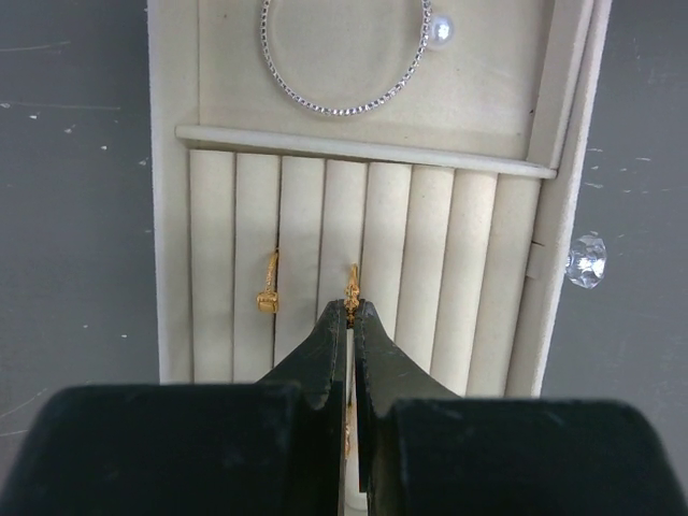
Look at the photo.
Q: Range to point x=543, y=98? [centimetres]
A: About 14.2 cm.
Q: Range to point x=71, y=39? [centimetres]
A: About 15.0 cm.
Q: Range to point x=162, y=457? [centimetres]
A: About 3.1 cm.
